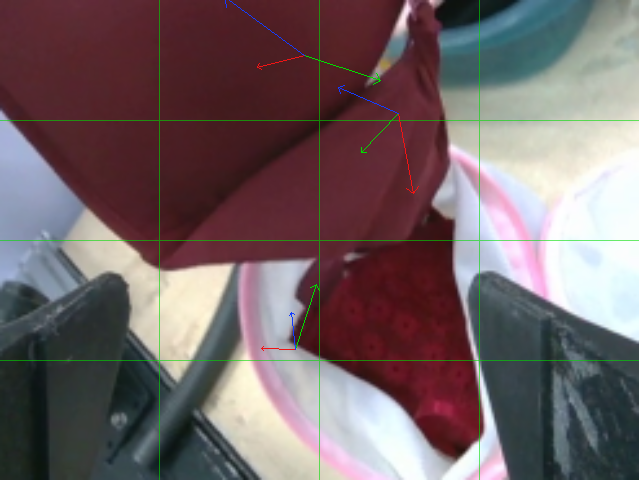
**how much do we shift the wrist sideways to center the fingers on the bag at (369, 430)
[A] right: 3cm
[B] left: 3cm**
[A] right: 3cm

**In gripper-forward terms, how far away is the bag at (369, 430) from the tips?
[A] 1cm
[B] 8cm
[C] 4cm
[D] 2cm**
[D] 2cm

